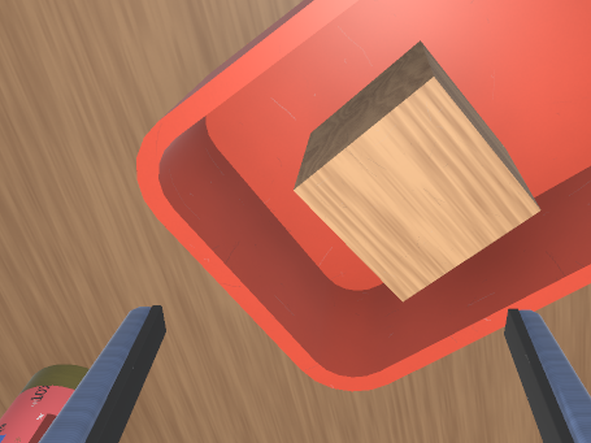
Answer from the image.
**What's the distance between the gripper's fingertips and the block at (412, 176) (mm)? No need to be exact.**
73

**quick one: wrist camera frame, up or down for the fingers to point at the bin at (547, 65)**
up

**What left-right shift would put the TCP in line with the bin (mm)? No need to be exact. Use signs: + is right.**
74

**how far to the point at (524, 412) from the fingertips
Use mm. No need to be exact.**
215

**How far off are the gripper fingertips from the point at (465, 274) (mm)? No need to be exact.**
119

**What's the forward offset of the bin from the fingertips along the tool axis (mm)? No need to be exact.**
121

